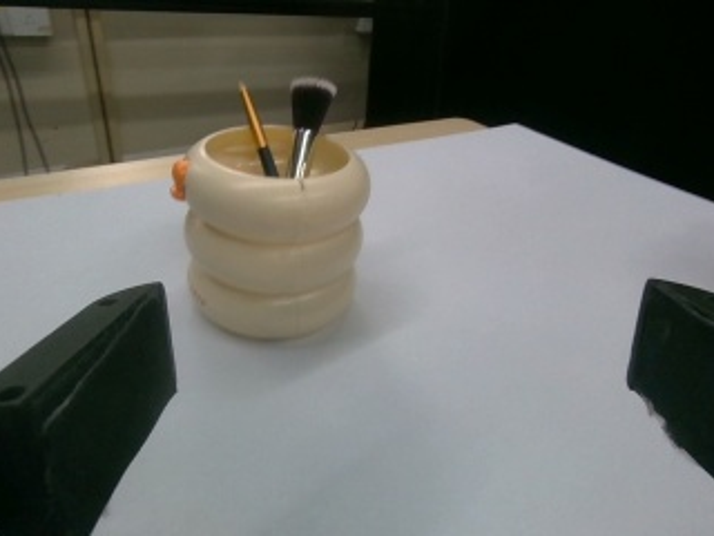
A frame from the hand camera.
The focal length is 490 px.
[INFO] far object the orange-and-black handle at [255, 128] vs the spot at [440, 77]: the spot at [440, 77]
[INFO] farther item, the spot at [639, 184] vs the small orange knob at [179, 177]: the spot at [639, 184]
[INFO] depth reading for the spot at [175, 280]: 31.6 centimeters
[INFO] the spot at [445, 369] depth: 28.0 centimeters
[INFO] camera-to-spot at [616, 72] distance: 103.6 centimeters
